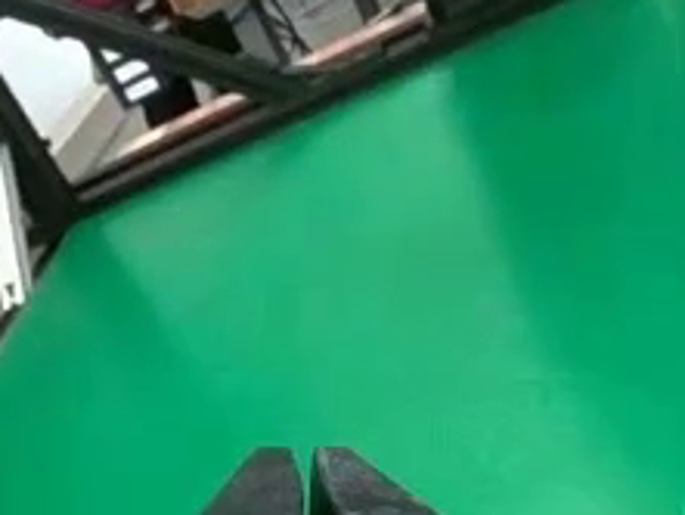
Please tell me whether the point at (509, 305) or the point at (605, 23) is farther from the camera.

Of the point at (509, 305) and the point at (605, 23), the one farther from the camera is the point at (605, 23).

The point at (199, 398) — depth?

The point at (199, 398) is at a depth of 46.7 centimeters.

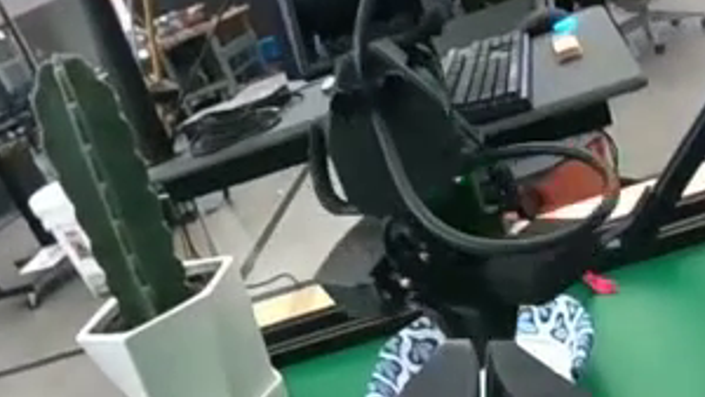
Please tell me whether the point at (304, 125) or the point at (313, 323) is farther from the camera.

Of the point at (304, 125) and the point at (313, 323), the one farther from the camera is the point at (304, 125).

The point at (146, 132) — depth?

The point at (146, 132) is at a depth of 124.9 centimeters.

